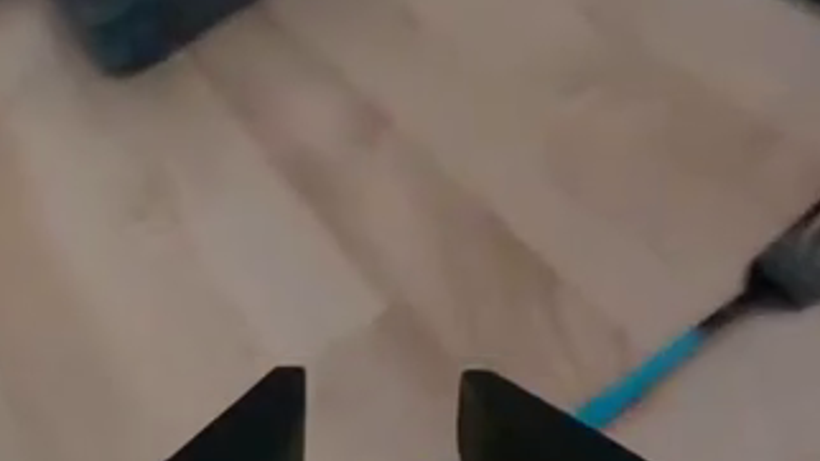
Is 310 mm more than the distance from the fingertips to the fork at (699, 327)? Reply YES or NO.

YES

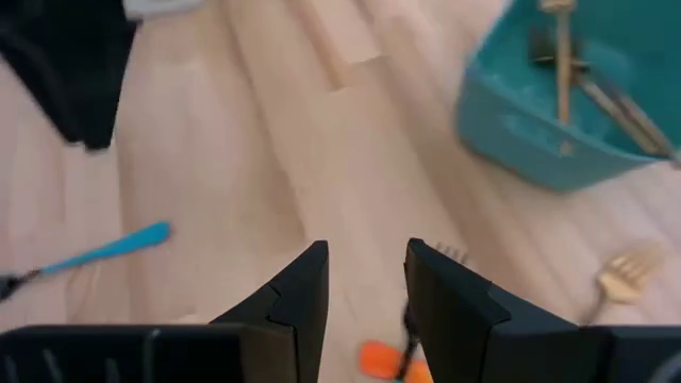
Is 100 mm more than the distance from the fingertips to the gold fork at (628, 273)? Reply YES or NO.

NO

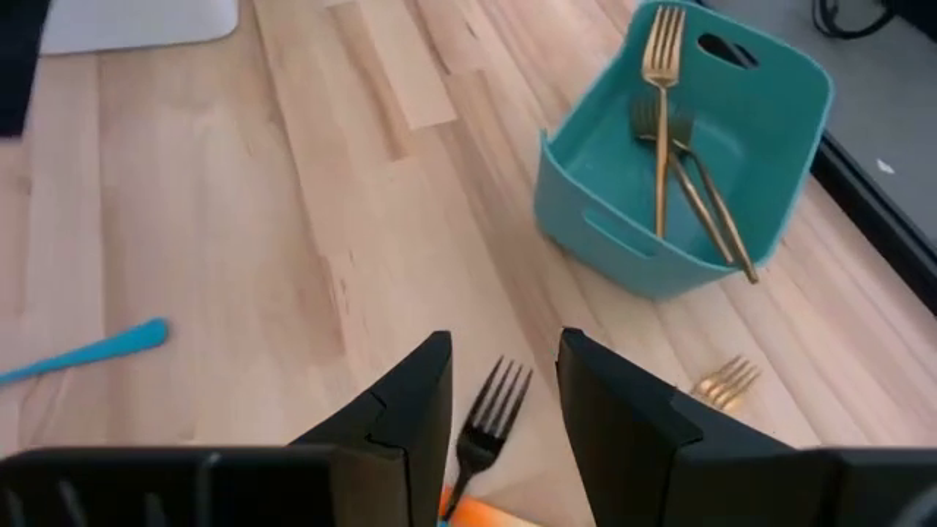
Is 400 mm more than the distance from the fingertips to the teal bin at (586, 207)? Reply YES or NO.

YES

